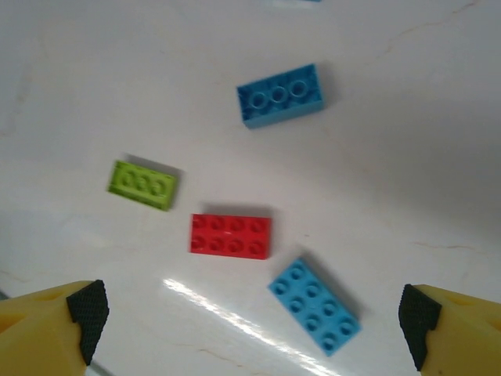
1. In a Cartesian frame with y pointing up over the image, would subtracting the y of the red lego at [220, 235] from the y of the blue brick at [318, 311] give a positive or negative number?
Negative
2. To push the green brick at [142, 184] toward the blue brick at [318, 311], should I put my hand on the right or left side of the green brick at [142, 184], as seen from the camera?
Left
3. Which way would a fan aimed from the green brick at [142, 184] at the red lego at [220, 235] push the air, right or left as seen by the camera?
Right
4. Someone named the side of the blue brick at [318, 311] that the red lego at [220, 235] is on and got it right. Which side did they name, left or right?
Left
